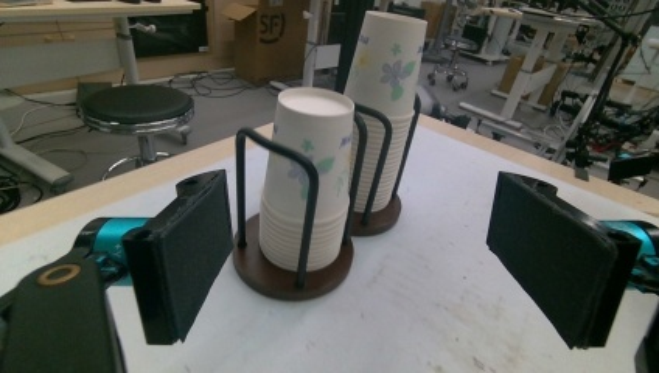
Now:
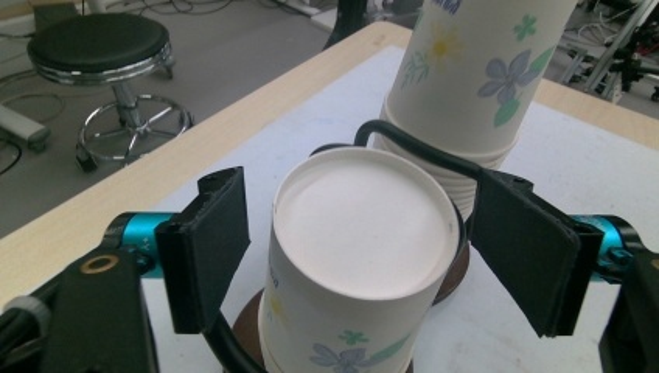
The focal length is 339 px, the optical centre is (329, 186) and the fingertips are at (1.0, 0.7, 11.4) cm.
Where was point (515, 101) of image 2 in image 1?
[400, 87]
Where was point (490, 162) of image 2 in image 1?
[395, 124]
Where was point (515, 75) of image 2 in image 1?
[396, 72]
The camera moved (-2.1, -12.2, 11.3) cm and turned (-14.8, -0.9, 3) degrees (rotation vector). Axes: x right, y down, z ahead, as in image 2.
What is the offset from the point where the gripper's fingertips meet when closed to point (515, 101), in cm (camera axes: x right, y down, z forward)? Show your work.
In image 1: (400, 87)
Lens distortion: small
Without the rotation = (400, 87) rotated by (14.8, 0.9, -3) degrees = (406, -23)
Parallax in y = -23 − 101 = -124 px
Pixels from centre = -23 − 186 = -209 px
Depth = (focal length × move down − pixels from centre × move ahead) ÷ parallax = (339 × (-12.2) − (-209) × 11.3) ÷ (-124) = (-4135.8 − (-2361.7)) ÷ (-124) = -1774.1 ÷ (-124) = 14.3 cm
Right of the camera = (x − centre x) × depth ÷ focal length = (515 − 329) × 14.3 ÷ 339 = 7.8 cm
Down from the camera = (y − centre y) × depth ÷ focal length = (101 − 186) × 14.3 ÷ 339 = -3.6 cm
From the fingertips = (right, down, depth) − fingertips = (7.8, -3.6, 14.3) − (1.0, 0.7, 11.4) = (6.8, -4.3, 2.9) cm
Between the fingers? no
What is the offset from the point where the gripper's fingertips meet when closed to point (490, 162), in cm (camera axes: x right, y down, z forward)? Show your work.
In image 1: (395, 124)
Lens distortion: small
Without the rotation = (395, 124) rotated by (14.8, 0.9, -3) degrees = (401, 22)
Parallax in y = 22 − 162 = -140 px
Pixels from centre = 22 − 186 = -164 px
Depth = (focal length × move down − pixels from centre × move ahead) ÷ parallax = (339 × (-12.2) − (-164) × 11.3) ÷ (-140) = (-4135.8 − (-1853.2)) ÷ (-140) = -2282.6 ÷ (-140) = 16.3 cm
Right of the camera = (x − centre x) × depth ÷ focal length = (490 − 329) × 16.3 ÷ 339 = 7.7 cm
Down from the camera = (y − centre y) × depth ÷ focal length = (162 − 186) × 16.3 ÷ 339 = -1.2 cm
From the fingertips = (right, down, depth) − fingertips = (7.7, -1.2, 16.3) − (1.0, 0.7, 11.4) = (6.7, -1.9, 4.9) cm
Between the fingers? no
